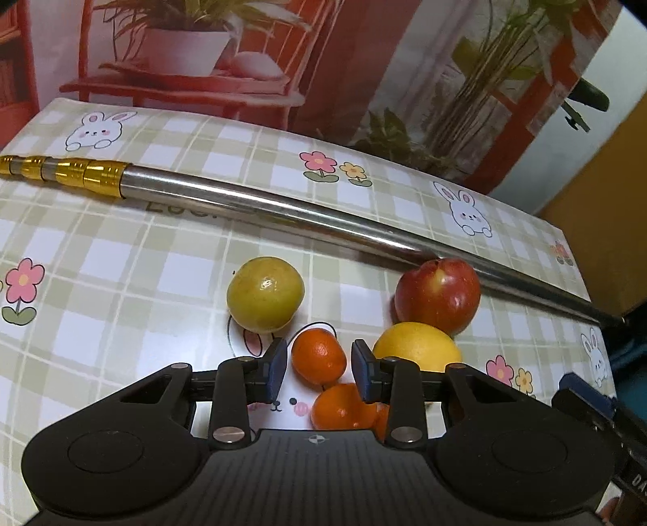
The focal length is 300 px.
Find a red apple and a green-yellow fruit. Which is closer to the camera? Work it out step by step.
Red apple: pixel (437, 296), depth ≈ 18.6 cm
Green-yellow fruit: pixel (265, 294), depth ≈ 15.9 cm
Comparison: 15.9 < 18.6
Answer: green-yellow fruit
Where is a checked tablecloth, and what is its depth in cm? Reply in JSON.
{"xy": [121, 259], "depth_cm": 17.7}
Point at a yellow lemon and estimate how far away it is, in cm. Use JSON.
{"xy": [416, 345], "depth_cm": 16.0}
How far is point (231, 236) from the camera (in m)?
0.21
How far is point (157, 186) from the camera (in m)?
0.19
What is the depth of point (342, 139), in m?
0.51
